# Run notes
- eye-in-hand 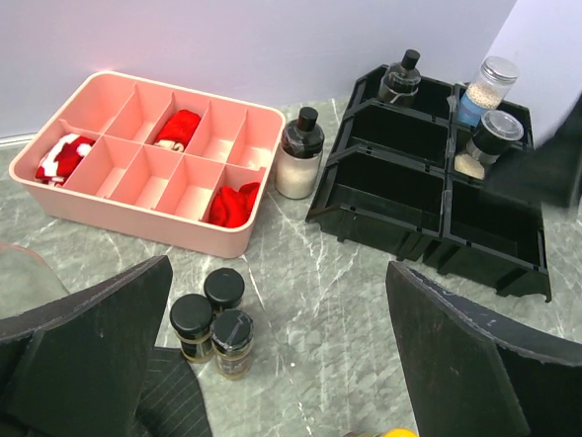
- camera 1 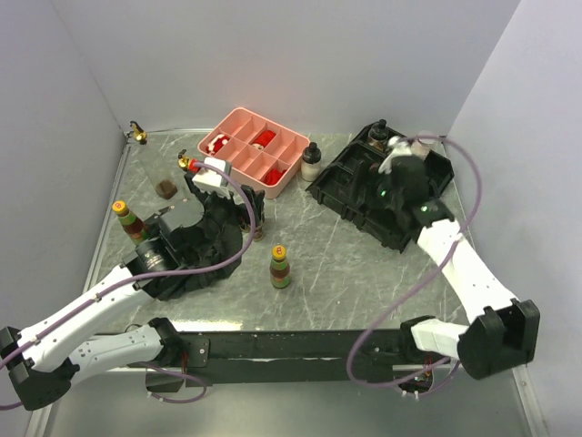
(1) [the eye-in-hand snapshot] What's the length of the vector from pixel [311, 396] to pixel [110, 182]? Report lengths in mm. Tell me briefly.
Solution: 408 mm or so.
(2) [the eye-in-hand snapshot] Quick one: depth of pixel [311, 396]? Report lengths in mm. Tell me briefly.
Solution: Estimated at 434 mm.
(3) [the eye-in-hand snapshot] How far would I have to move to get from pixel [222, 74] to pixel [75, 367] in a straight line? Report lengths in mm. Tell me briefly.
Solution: Around 636 mm, point to point.
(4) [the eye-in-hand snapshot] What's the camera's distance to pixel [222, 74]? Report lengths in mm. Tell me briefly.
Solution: Maybe 654 mm.
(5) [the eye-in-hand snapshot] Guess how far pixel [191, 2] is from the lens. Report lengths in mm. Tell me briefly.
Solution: The camera is 551 mm from pixel [191, 2].
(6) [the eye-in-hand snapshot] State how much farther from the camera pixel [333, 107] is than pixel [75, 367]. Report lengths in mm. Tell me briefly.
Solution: Pixel [333, 107] sits 664 mm further back.
